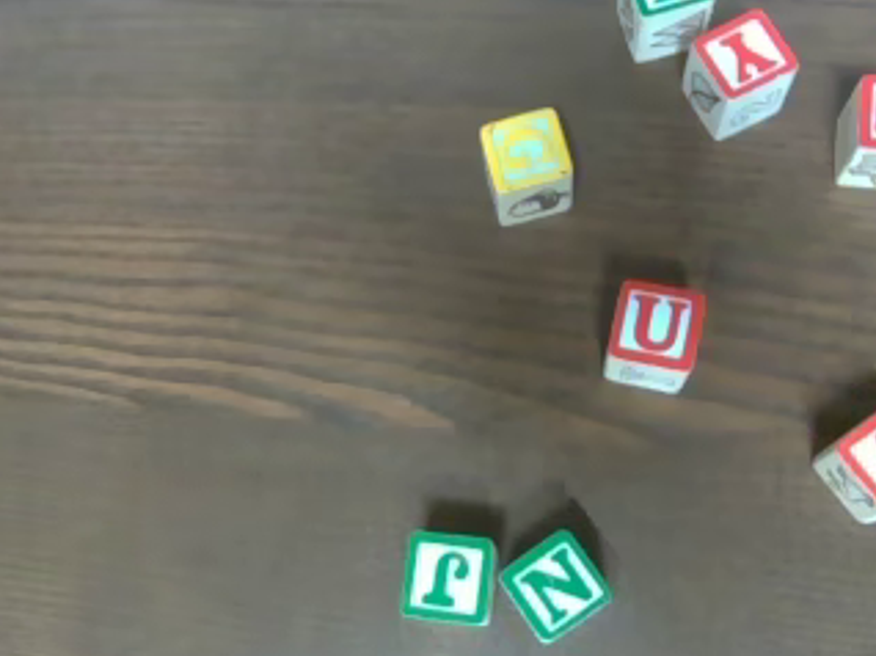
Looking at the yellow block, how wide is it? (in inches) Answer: 1.2 inches
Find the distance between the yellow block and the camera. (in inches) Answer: 13.5 inches
